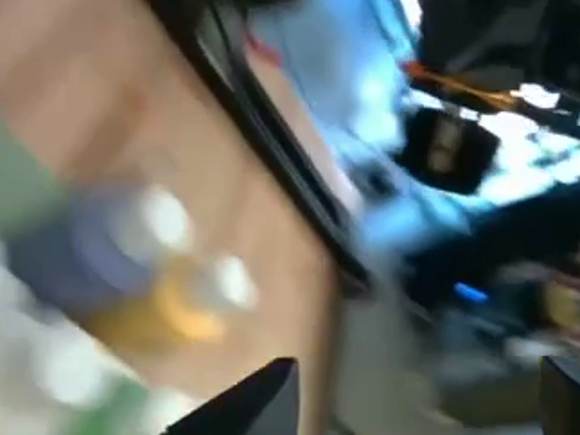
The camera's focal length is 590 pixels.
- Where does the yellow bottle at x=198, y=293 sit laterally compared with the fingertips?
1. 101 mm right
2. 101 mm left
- 2.
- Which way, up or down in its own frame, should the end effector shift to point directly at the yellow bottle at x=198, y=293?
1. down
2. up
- 1.
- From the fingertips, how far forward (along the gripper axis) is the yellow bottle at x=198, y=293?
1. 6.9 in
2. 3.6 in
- 1.
